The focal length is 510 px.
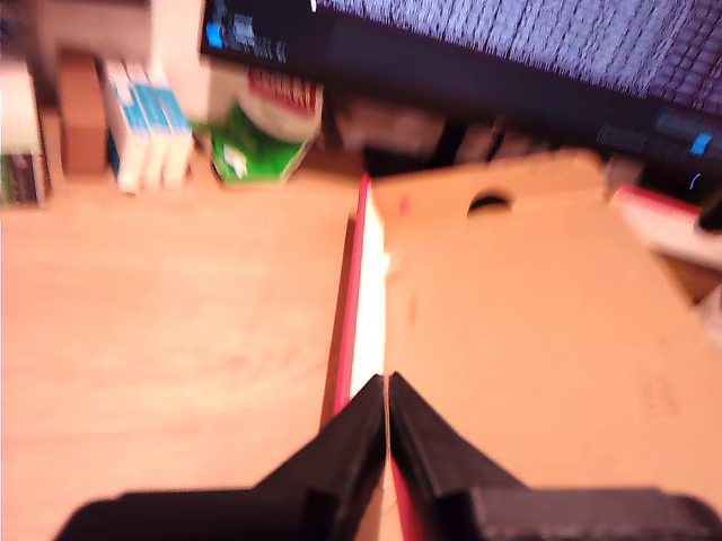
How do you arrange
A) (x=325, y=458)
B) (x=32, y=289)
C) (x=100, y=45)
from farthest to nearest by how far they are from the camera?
(x=100, y=45), (x=32, y=289), (x=325, y=458)

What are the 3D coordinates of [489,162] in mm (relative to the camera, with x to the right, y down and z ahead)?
(149, -154, 663)

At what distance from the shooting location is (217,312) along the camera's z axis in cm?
36.1

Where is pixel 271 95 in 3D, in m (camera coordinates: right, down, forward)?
(-0.103, -0.187, 0.515)

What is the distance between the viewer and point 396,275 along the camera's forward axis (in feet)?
1.396

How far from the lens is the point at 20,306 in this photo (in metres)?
0.320

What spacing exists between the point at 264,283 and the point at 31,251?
0.159 metres

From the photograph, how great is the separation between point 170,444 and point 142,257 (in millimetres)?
157

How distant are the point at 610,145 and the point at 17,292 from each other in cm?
51.2

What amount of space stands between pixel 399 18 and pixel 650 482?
0.371 metres

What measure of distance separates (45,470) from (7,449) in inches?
0.91

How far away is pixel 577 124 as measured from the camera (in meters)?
0.485

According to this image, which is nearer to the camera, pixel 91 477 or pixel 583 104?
pixel 91 477

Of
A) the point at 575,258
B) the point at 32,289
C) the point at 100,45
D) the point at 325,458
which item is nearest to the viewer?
the point at 325,458

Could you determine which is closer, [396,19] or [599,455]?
[599,455]

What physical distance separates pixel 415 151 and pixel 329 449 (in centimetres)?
56.9

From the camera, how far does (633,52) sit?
1.468 ft

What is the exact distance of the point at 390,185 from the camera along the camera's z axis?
44.4cm

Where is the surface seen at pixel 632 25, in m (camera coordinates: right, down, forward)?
(0.218, -0.216, 0.432)

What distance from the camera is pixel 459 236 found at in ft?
1.457

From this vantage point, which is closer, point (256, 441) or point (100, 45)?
point (256, 441)

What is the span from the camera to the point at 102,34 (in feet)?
1.633

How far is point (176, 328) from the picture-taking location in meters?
0.342
